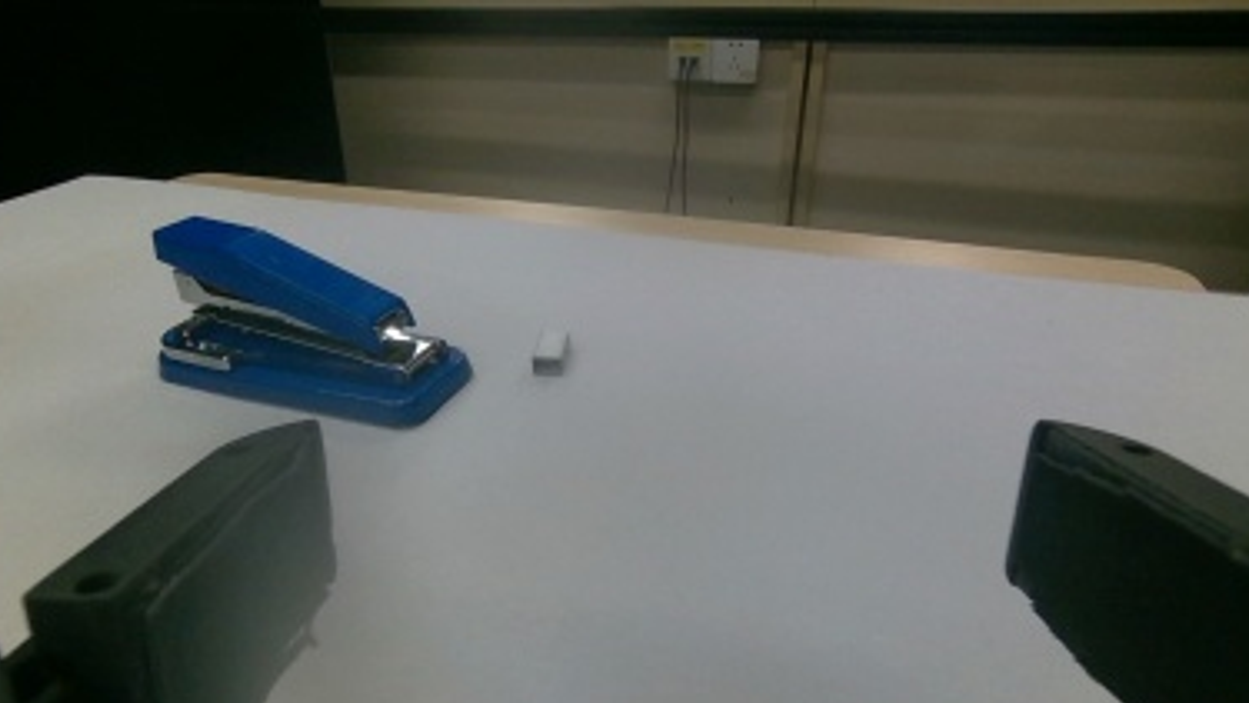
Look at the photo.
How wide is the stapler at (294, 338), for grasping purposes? It's about 0.058 m across.
